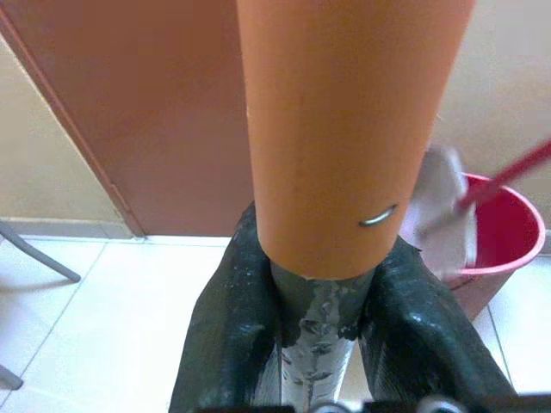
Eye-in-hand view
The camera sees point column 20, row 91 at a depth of 81.6 centimetres.
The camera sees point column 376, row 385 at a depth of 7.1 centimetres.
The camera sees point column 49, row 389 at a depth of 83.2 centimetres.
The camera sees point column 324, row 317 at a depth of 6.8 centimetres.
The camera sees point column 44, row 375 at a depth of 85.5 centimetres.
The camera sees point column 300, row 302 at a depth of 6.6 centimetres.
